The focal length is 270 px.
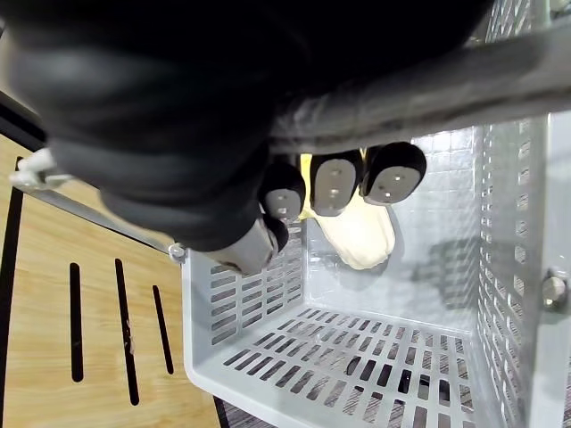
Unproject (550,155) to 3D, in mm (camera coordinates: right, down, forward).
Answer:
(92, -23, 90)

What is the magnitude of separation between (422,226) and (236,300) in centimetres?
24.2

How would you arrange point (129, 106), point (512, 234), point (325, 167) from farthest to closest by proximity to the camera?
1. point (512, 234)
2. point (325, 167)
3. point (129, 106)

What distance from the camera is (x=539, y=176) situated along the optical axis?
0.354 feet

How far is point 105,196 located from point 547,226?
156 millimetres

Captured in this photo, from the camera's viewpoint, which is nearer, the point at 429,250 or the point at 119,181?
the point at 119,181

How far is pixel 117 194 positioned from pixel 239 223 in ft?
0.111

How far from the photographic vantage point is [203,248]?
9.4 centimetres

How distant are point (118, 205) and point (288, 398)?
0.683ft

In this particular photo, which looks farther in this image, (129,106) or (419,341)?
(419,341)

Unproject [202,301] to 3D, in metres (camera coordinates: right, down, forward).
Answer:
(-0.072, 0.074, 0.257)

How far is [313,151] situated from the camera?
0.271 feet

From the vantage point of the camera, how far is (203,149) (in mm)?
55

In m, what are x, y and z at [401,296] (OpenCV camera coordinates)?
(0.151, 0.089, 0.333)

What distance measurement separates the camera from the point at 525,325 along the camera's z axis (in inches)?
5.08

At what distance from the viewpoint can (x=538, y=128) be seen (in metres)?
0.106

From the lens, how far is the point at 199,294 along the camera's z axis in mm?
253

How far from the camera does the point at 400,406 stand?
0.659ft

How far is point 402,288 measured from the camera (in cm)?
33.2

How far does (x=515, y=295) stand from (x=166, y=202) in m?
0.188

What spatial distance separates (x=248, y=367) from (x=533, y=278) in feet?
0.743

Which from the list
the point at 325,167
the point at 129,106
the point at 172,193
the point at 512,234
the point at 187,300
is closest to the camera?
the point at 129,106

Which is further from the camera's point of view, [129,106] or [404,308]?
[404,308]
